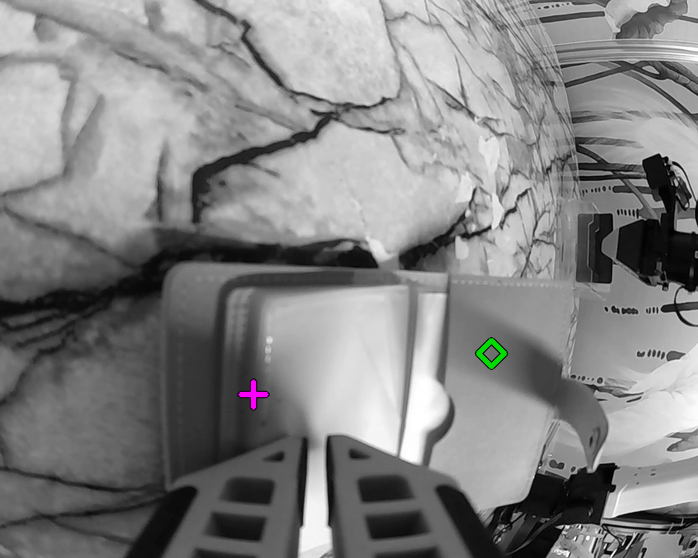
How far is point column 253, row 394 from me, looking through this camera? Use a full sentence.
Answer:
Seen from the camera, point column 253, row 394 lies at a depth of 75 mm.
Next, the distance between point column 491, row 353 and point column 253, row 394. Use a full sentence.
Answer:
In the real scene, point column 491, row 353 and point column 253, row 394 are separated by 89 mm, point to point.
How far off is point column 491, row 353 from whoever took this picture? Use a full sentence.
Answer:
Looking through the camera, point column 491, row 353 is about 119 mm away.
